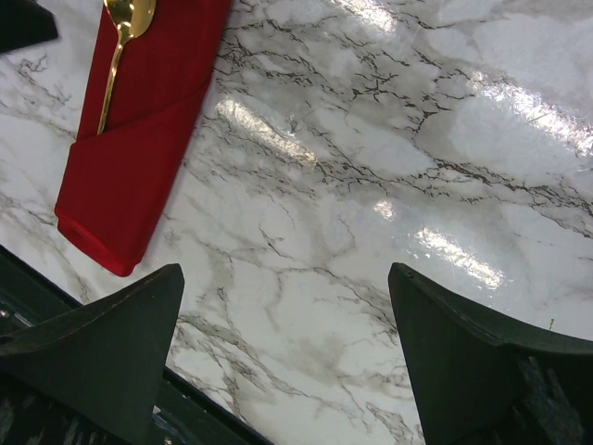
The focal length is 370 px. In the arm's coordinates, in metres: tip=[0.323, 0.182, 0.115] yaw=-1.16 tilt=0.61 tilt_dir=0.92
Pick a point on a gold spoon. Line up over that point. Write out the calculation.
Gold spoon: at (131, 16)
Where the gripper would land: (338, 204)
Gap right in the image ≈ -0.125 m
Gap up in the image ≈ 0.114 m
Image right, in the arm's axes = (cos(yaw), sin(yaw)) = (cos(-1.16), sin(-1.16)) = (0.399, -0.917)
Image up, in the arm's axes = (-sin(yaw), cos(yaw)) = (0.917, 0.399)
Move = gap right * image right + gap up * image up = -0.125 * (0.399, -0.917) + 0.114 * (0.917, 0.399) = (0.055, 0.160) m
Target = tip + move = (0.323, 0.182) + (0.055, 0.160) = (0.378, 0.342) m
Length of the move = sqrt(0.055^2 + 0.160^2) = 0.169 m
Lined up before moving (within 0.02 m)? 0.169 >= 0.02, so no
